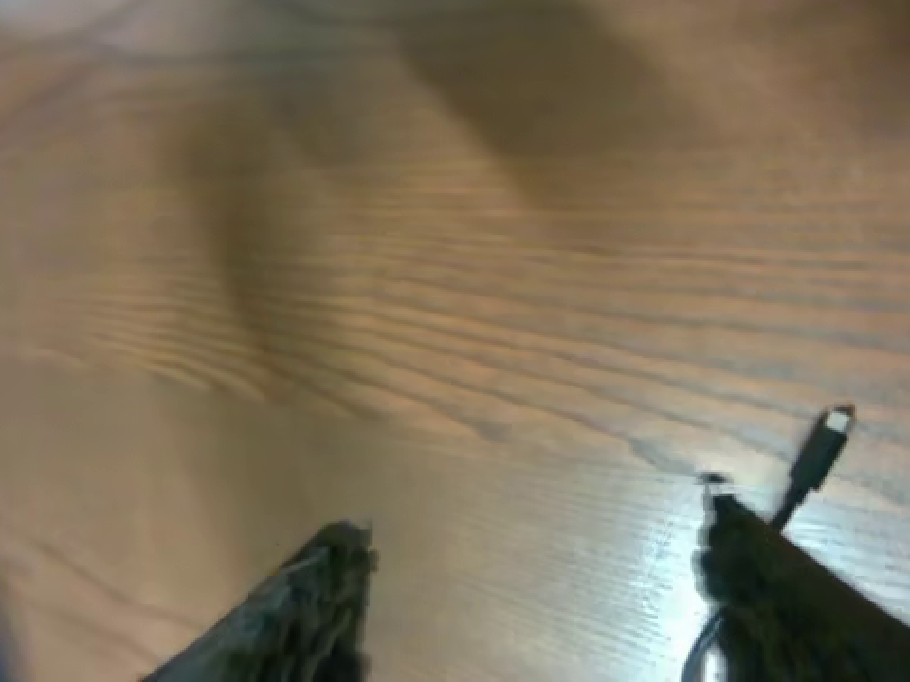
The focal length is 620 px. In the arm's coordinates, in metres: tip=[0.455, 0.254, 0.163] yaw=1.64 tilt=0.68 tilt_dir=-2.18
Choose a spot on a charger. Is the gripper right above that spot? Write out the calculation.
Charger: pixel (825, 440)
Where the gripper would land: (748, 420)
Offset right in the image ≈ 0.028 m
Offset up in the image ≈ -0.005 m
Image right, in the arm's axes = (cos(yaw), sin(yaw)) = (cos(1.64), sin(1.64)) = (-0.069, 0.998)
Image up, in the arm's axes = (-sin(yaw), cos(yaw)) = (-0.998, -0.069)
Move = offset right × image right + offset up × image up = 0.028 × (-0.069, 0.998) + (-0.005) × (-0.998, -0.069) = (0.003, 0.028) m
Target = tip + move = (0.455, 0.254) + (0.003, 0.028) = (0.458, 0.282) m
Distance to move = √(0.003² + 0.028²) = 0.028 m
Lined up (within 0.02 m)? 0.028 ≥ 0.02, so no
